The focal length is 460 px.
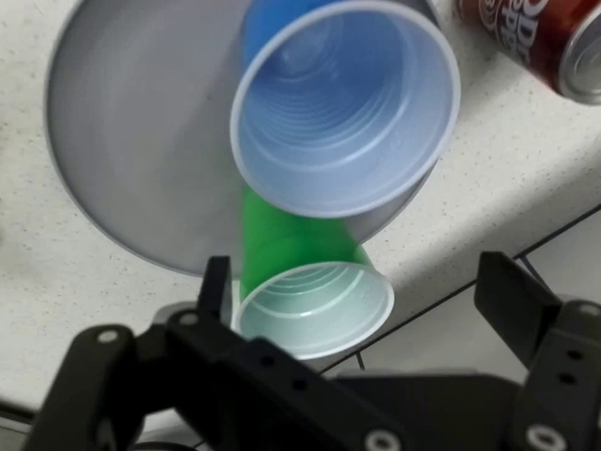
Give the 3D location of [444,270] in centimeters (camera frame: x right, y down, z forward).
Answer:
(14.1, 4.4, 46.3)

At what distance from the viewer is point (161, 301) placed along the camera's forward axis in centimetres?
41.8

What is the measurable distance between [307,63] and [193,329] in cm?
21.7

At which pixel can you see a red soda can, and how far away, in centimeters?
(546,37), 21.1 centimeters

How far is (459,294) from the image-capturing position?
1.611 feet

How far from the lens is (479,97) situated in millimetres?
334

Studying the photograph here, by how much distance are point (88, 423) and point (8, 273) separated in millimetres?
346

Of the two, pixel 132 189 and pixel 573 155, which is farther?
pixel 573 155

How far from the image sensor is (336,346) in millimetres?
299

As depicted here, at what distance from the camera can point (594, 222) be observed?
43.6cm

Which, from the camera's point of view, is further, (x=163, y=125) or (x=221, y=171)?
(x=221, y=171)

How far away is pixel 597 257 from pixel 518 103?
0.577 feet

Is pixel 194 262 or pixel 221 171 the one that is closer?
pixel 221 171

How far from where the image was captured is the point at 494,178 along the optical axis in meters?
0.391

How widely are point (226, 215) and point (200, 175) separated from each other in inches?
1.74

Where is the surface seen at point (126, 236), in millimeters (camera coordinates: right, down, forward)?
(-133, 8, 342)

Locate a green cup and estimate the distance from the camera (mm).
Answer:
(283, 244), 251 mm

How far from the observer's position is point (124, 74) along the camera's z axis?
0.877 ft

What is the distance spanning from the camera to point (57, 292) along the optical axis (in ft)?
1.259
